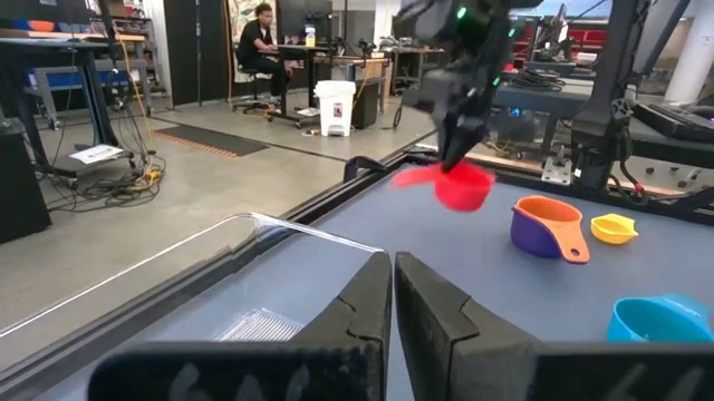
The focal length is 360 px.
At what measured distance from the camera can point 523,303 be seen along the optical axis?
1.279ft

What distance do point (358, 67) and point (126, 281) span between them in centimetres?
469.9

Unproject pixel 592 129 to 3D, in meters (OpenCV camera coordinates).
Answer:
(0.402, -0.128, 0.618)

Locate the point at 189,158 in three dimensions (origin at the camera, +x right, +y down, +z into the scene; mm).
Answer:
(-1564, -414, 3288)

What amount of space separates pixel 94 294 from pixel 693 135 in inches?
49.90

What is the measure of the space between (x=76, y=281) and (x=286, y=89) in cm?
352.0

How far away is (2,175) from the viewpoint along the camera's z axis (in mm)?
1834

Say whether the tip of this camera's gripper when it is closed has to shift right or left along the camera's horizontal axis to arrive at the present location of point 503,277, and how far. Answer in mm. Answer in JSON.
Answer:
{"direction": "right", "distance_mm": 162}

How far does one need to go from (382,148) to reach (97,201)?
2.545 metres

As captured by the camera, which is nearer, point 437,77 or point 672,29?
point 437,77

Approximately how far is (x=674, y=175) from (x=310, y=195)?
2136 millimetres

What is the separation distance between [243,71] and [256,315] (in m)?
4.972

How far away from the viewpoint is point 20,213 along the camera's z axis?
1941mm

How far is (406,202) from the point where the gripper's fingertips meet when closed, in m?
0.515

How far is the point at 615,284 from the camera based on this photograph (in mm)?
430

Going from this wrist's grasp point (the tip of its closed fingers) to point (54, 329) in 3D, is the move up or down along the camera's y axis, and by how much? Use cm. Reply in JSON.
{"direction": "down", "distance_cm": 7.5}

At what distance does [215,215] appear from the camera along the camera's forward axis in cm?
231.5

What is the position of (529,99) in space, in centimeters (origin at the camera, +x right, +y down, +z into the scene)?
(49.6, -30.6, 105.1)

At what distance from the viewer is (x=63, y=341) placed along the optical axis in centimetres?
27.7

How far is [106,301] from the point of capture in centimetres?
29.1

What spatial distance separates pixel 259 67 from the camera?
460.0 cm

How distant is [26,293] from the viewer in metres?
1.559

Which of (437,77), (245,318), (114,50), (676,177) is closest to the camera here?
(245,318)

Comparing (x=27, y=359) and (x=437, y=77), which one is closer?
(x=27, y=359)

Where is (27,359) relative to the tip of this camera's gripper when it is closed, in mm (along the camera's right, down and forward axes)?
(-252, 94, 151)

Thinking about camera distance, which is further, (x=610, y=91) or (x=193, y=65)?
(x=193, y=65)

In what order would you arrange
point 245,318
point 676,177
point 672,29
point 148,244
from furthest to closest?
point 148,244
point 676,177
point 672,29
point 245,318
